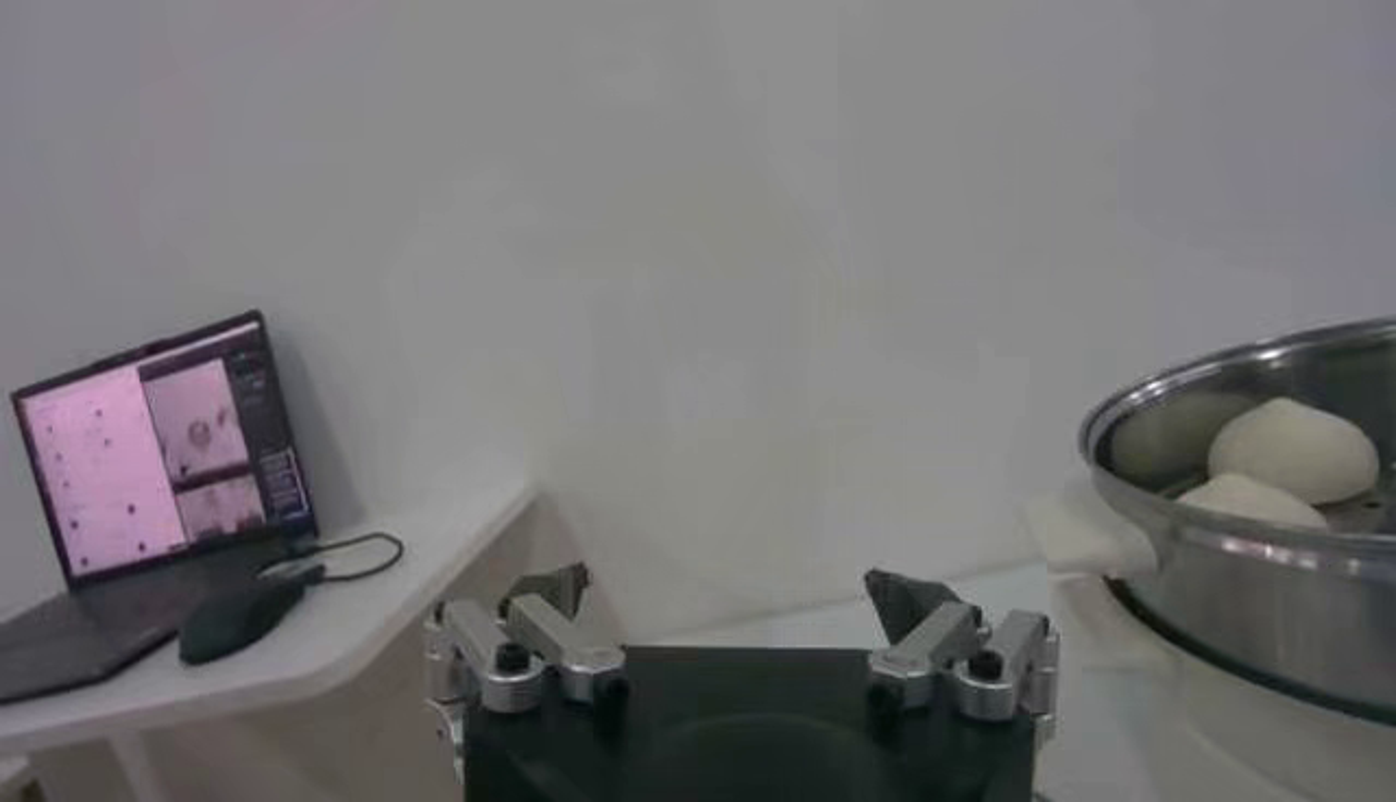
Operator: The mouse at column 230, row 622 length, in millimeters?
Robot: around 112 mm
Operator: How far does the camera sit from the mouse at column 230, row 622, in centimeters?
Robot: around 51 cm
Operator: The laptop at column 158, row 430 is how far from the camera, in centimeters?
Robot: around 79 cm
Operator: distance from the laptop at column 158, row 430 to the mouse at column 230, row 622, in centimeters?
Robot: around 40 cm
